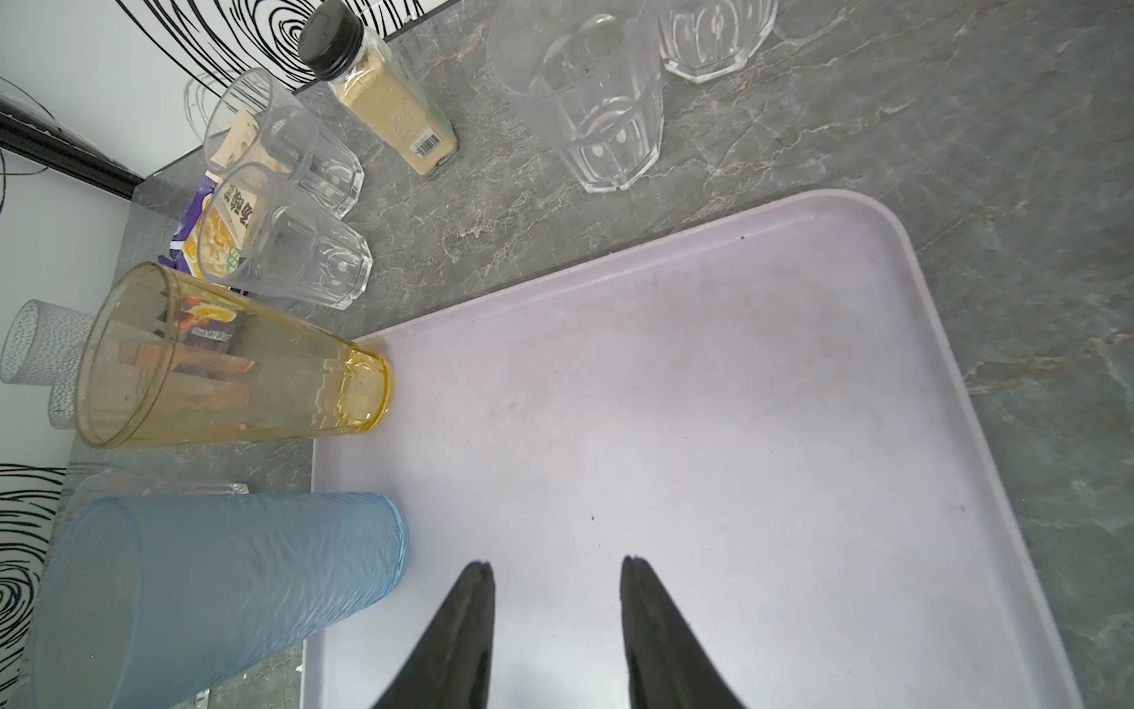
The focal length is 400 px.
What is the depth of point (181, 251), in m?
0.46
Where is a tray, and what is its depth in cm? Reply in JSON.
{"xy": [703, 402], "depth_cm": 20.7}
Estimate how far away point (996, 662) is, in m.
0.15
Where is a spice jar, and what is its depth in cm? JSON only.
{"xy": [344, 52], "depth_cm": 24.0}
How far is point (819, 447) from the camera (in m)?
0.18
